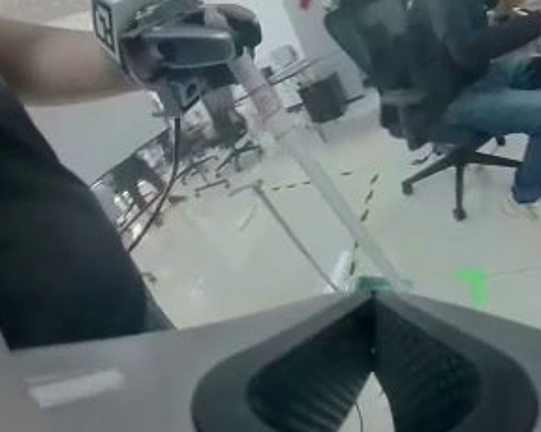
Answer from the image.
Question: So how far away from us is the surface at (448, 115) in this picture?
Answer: about 81.0 cm

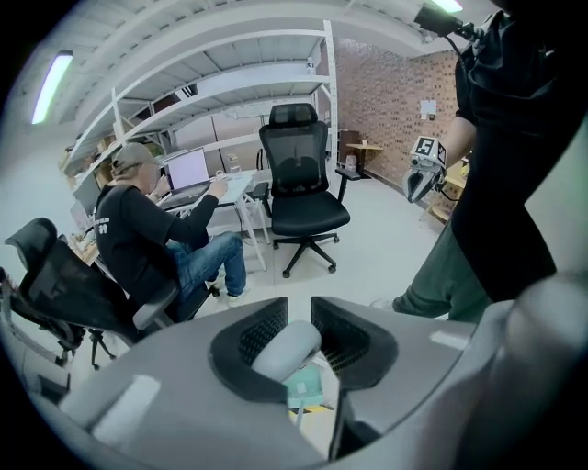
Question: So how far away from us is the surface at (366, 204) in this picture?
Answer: about 200.5 cm

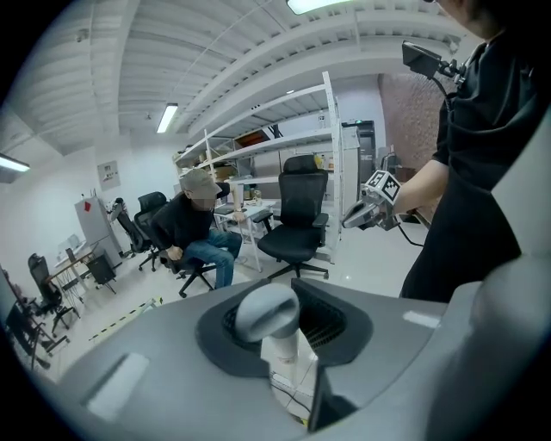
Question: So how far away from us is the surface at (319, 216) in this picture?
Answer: about 94.6 cm

